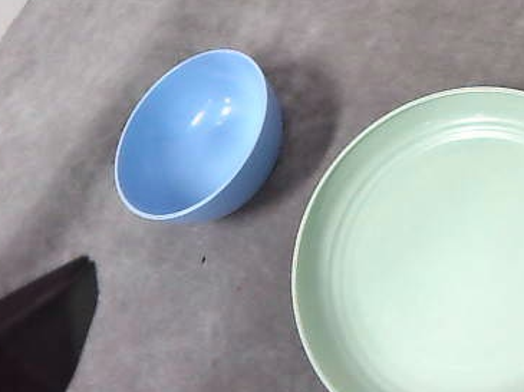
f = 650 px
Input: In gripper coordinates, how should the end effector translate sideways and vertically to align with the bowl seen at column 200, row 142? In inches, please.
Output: Move the gripper 4.2in to the left and 5.2in down.
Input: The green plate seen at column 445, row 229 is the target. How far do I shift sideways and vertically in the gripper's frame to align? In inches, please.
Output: Move 2.6in to the right and 5.0in down.
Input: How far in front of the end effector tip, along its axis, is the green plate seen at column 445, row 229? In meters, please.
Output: Around 0.231m to go.
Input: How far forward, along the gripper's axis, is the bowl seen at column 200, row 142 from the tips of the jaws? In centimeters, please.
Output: 37.2cm more.
